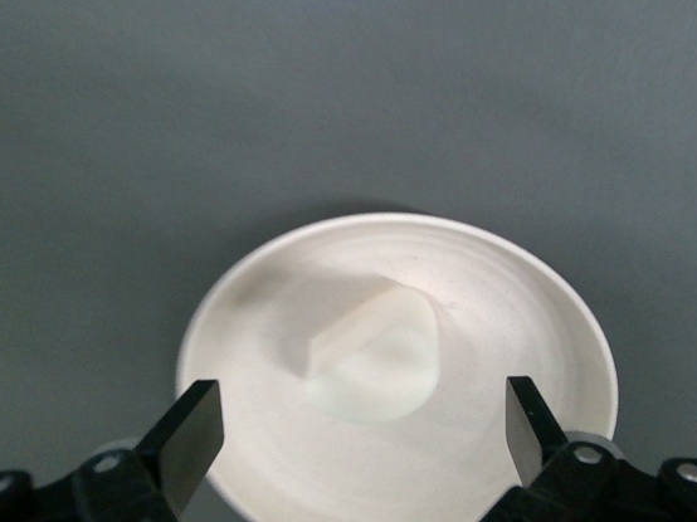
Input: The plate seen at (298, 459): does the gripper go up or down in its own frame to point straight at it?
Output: In the tool frame, the vertical direction toward the plate seen at (298, 459) is down.
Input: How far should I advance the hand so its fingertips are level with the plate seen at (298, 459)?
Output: In the gripper's forward direction, the gap from the tips to the plate seen at (298, 459) measures 8.5 centimetres.
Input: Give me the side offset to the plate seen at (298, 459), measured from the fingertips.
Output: Laterally, the plate seen at (298, 459) lies away from the gripper tips by 4.1 centimetres to the left.
